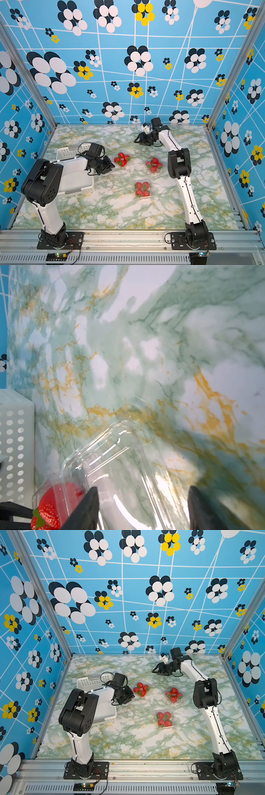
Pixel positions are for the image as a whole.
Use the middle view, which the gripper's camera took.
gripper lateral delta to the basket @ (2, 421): left by 21.7 cm
